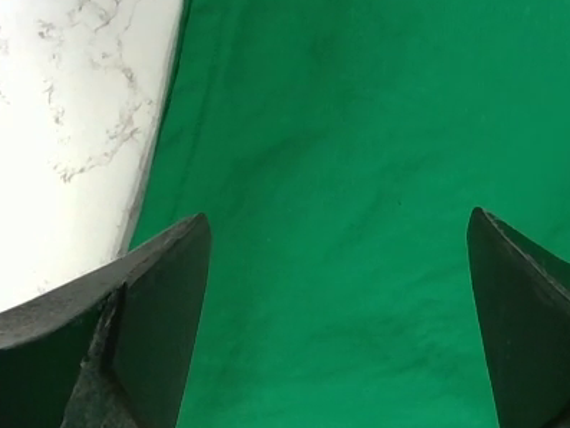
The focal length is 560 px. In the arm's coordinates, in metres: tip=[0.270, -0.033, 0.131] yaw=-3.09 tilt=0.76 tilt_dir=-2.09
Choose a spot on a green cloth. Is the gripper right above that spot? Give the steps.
Green cloth: at (508, 10)
Going straight down, the gripper lands at: (218, 134)
Error right in the picture ≈ 0.161 m
Error up in the picture ≈ 0.052 m
Picture right, in the arm's axes = (cos(yaw), sin(yaw)) = (cos(-3.09), sin(-3.09)) = (-0.999, -0.052)
Picture up, in the arm's axes = (-sin(yaw), cos(yaw)) = (0.052, -0.999)
Move = error right × picture right + error up × picture up = 0.161 × (-0.999, -0.052) + 0.052 × (0.052, -0.999) = (-0.158, -0.060) m
Goal = tip + move = (0.270, -0.033) + (-0.158, -0.060) = (0.112, -0.093) m
Length of the move = √((-0.158)² + (-0.060)²) = 0.169 m
Lined up (within 0.02 m)? 0.169 ≥ 0.02, so no
